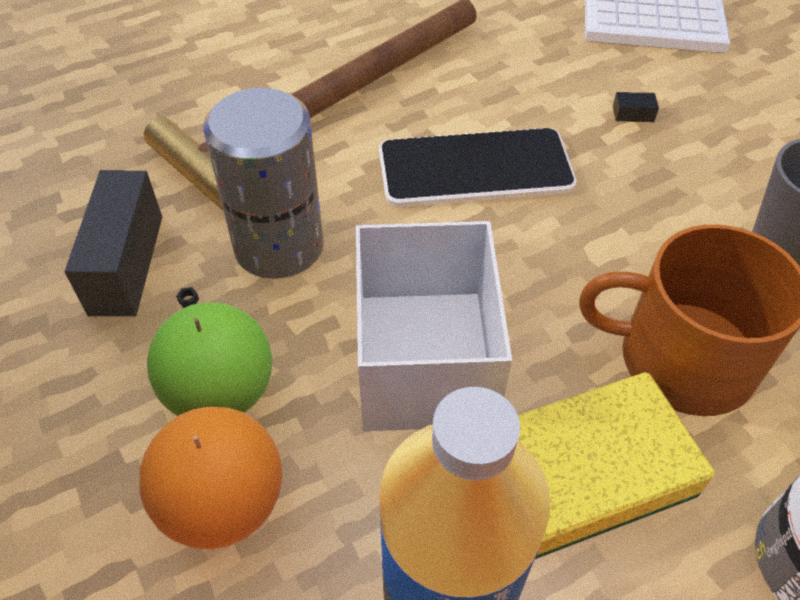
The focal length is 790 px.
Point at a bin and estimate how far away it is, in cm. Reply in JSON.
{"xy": [426, 318], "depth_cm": 53.8}
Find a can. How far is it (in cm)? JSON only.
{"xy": [266, 180], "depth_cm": 48.3}
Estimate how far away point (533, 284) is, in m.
0.561
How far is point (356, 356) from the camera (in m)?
0.523
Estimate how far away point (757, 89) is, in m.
0.698
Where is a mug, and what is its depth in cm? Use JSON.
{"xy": [718, 298], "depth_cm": 53.0}
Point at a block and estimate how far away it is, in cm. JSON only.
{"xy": [635, 107], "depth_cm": 65.8}
